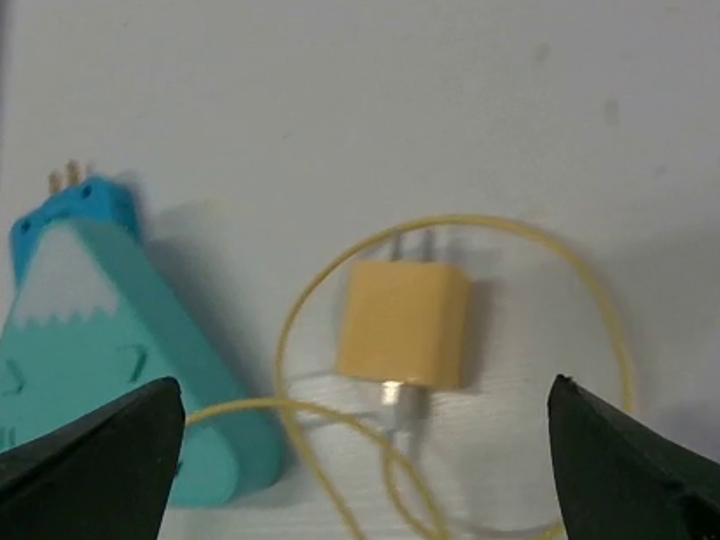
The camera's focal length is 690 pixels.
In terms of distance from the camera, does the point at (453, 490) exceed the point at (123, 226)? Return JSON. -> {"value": false}
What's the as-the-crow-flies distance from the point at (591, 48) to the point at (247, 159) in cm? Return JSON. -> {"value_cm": 15.1}
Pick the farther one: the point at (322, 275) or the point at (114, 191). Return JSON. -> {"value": "point at (114, 191)"}
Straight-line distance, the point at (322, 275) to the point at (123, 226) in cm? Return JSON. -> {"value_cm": 11.1}
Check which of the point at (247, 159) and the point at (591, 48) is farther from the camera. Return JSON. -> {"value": "point at (247, 159)"}
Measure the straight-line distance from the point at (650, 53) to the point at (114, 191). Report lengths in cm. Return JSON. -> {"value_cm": 23.5}
